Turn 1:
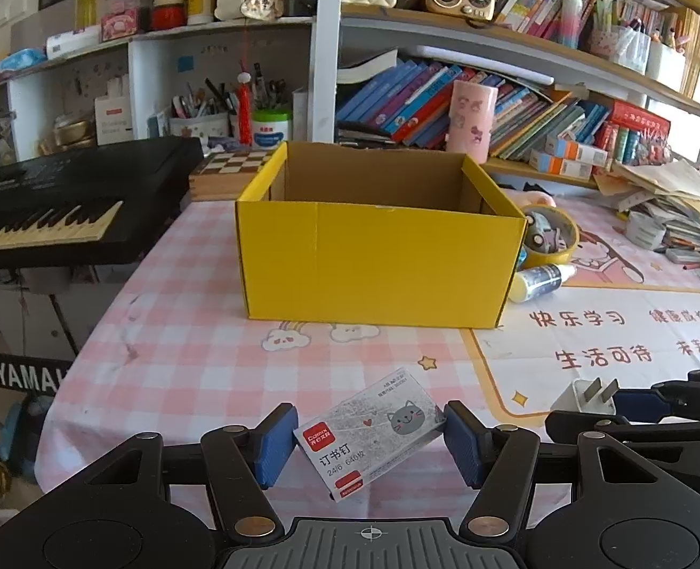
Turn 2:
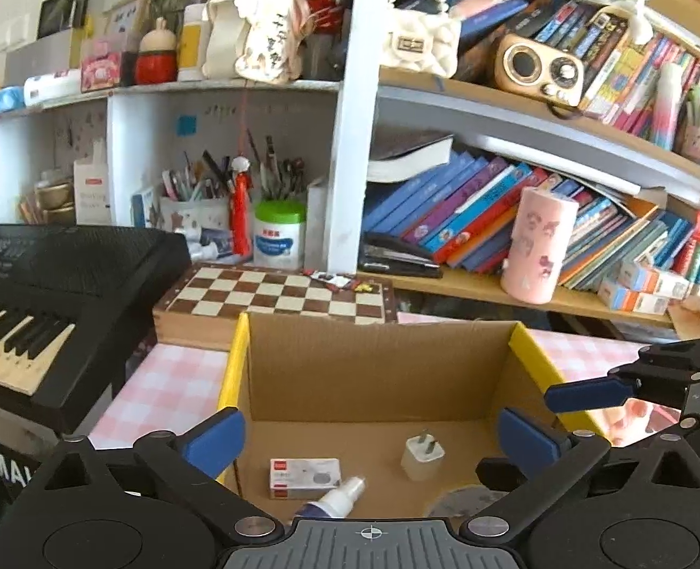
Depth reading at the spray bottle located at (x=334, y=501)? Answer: around 24.9 centimeters
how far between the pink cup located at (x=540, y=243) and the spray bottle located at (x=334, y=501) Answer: around 44.3 centimeters
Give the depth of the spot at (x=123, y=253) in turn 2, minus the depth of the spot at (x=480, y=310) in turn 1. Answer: 16.7 centimeters
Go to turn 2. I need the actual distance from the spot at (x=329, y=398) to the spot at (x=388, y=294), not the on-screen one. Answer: around 20.6 centimeters
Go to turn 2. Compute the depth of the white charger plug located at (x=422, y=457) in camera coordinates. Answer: around 29.1 centimeters
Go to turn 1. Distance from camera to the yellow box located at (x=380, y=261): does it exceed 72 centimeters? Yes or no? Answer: no
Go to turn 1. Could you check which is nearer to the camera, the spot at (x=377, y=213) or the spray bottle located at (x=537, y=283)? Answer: the spot at (x=377, y=213)
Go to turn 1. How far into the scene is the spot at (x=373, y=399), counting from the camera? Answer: around 14.5 centimeters
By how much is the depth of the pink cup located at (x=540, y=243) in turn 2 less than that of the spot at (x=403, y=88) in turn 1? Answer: 22.1 centimeters
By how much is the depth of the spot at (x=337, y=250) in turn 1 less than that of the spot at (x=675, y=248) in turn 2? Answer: 24.8 centimeters
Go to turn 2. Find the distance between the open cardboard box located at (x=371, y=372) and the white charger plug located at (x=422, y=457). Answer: around 8.2 centimeters
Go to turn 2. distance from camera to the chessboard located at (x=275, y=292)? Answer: around 48.3 centimeters
